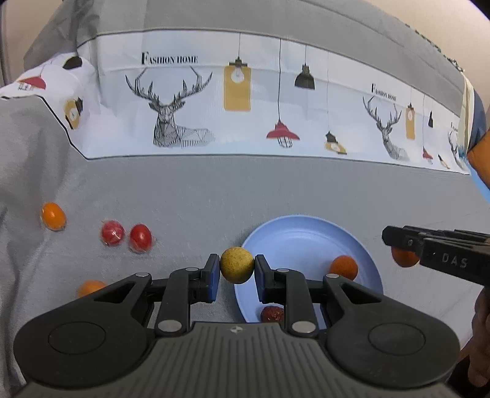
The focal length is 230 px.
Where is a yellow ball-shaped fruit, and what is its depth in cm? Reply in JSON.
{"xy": [236, 264], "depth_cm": 14.1}
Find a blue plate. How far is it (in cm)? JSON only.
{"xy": [293, 232], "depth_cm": 30.7}
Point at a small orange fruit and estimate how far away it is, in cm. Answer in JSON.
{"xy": [343, 267], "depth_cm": 25.6}
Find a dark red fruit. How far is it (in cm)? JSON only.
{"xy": [272, 313], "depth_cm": 21.9}
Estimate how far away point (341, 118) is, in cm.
53.0
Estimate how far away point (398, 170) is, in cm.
50.8
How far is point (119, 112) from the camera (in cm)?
42.6
